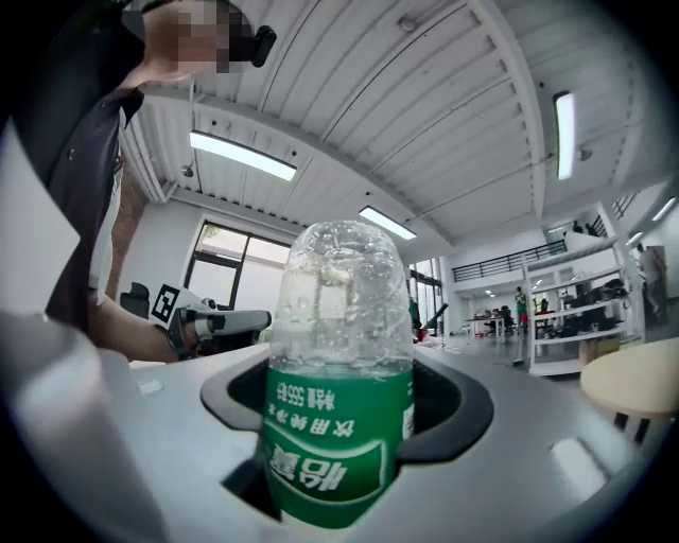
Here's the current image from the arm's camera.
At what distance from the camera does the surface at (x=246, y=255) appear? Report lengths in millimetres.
~2821 mm

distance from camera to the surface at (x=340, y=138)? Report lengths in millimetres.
~1433 mm

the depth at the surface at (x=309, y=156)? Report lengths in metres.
~1.660 m

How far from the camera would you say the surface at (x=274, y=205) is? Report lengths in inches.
~101.4 in

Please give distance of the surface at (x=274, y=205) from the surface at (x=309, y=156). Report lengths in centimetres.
~124.8 cm

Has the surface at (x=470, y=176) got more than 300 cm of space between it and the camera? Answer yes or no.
no

